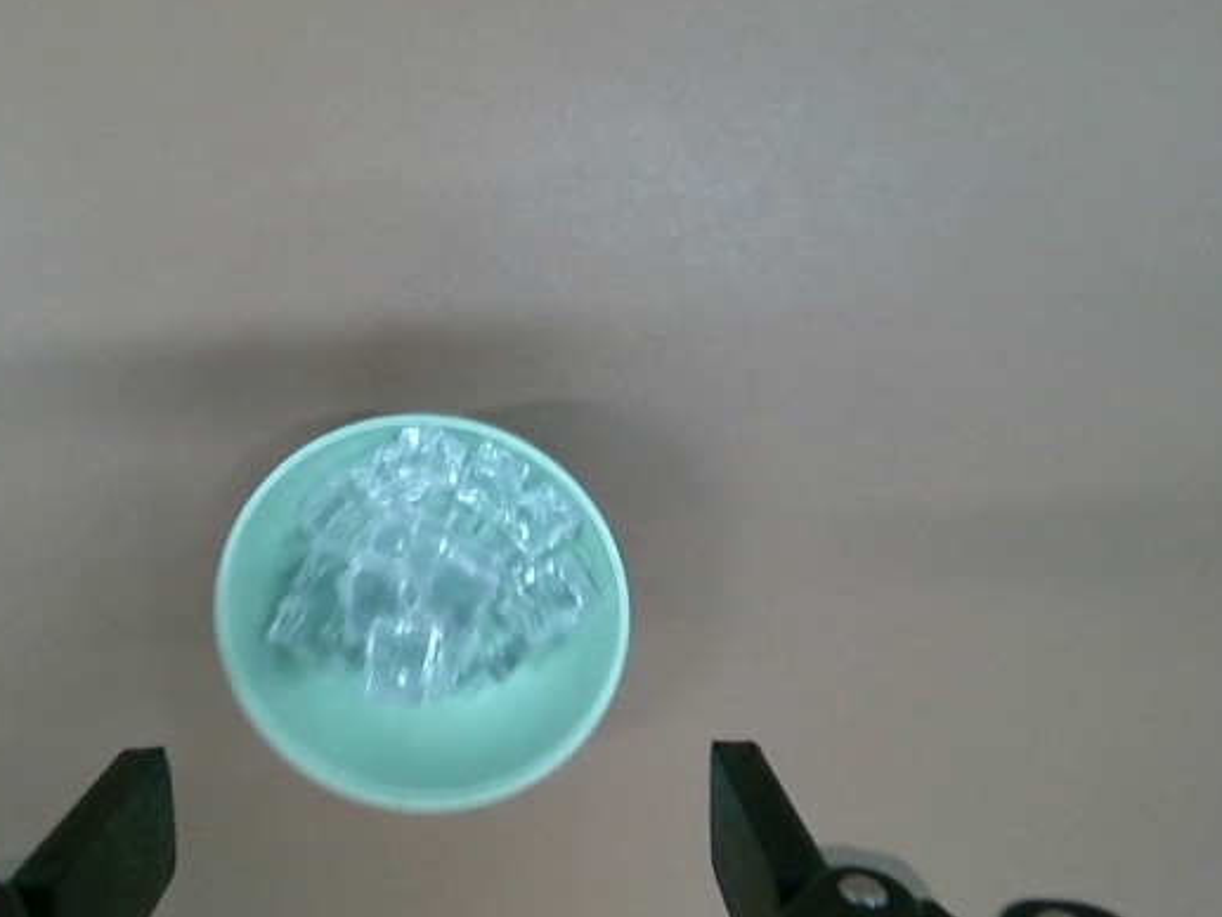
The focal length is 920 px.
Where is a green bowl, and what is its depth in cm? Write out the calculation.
Position in the image: (466, 750)
Edge pixels: (216, 613), (627, 613)
Size in pixels = 627 - 216 = 411 px
Physical size ≈ 13.3 cm
Distance from the camera = focal length · physical size / size in pixels = 920 · 13.3 / 411 = 29.8 cm
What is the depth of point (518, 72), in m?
0.315
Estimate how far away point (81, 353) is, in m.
0.337
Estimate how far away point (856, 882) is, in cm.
10.4
